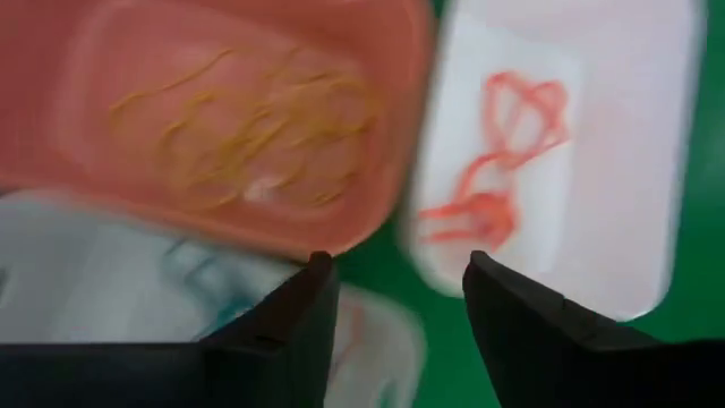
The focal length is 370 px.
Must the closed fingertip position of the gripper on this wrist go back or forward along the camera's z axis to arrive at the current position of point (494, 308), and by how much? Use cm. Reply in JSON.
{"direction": "back", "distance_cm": 2.6}

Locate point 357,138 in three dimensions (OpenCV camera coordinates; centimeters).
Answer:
(-0.5, -4.5, 23.9)

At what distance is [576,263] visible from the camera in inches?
9.74

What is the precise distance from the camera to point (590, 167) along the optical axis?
26.2 centimetres

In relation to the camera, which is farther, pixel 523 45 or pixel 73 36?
pixel 523 45

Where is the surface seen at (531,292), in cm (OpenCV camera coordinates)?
(3.4, 1.8, 7.6)

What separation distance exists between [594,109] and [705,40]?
0.434ft

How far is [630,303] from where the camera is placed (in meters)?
0.194

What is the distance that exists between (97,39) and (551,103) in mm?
302

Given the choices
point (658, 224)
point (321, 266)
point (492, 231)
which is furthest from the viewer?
point (492, 231)

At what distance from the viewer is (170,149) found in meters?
0.224

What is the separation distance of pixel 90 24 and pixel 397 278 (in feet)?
0.796

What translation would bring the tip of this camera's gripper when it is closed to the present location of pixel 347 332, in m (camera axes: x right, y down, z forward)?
(-0.022, 0.062, 0.129)

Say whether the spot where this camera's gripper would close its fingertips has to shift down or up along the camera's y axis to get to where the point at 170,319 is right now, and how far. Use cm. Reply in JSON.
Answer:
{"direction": "down", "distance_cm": 4.8}

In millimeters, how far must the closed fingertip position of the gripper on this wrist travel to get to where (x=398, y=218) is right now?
140

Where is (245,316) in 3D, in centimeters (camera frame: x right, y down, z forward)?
(-2.2, 2.0, 6.6)

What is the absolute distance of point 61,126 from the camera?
0.699 ft

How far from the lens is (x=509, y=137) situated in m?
0.263

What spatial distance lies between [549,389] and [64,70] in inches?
10.81

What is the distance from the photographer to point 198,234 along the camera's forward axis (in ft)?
0.735

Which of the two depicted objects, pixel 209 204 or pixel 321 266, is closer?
pixel 321 266

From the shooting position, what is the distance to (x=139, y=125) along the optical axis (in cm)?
22.2

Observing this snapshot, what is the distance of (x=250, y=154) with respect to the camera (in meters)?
0.231

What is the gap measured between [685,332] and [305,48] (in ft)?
1.170

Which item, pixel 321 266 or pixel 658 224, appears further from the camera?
pixel 658 224

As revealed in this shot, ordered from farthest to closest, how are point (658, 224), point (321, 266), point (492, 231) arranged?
point (492, 231), point (658, 224), point (321, 266)

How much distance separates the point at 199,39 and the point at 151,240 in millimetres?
128
